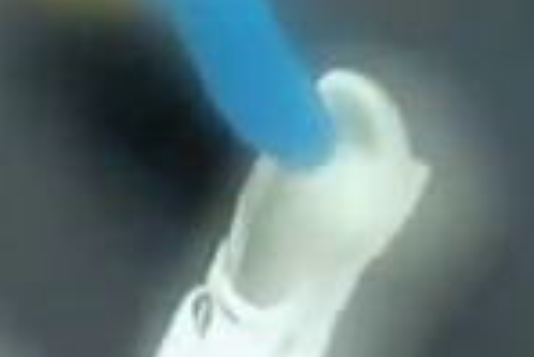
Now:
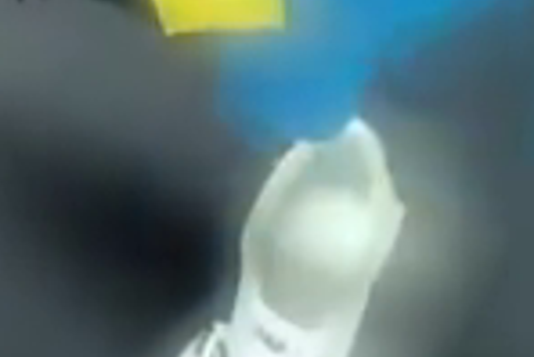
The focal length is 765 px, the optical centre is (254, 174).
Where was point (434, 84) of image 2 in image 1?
[481, 37]
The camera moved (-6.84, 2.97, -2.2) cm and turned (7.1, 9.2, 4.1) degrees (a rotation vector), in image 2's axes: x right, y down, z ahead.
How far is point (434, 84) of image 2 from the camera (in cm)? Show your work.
Match in image 1: (481, 37)
Lens distortion: too large to triangulate
Depth ≈ 57.9 cm
